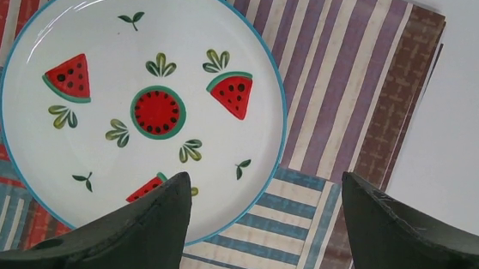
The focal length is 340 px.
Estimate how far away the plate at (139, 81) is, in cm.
24.3
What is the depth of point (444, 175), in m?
0.297
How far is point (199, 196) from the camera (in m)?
0.271
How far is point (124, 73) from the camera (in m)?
0.252
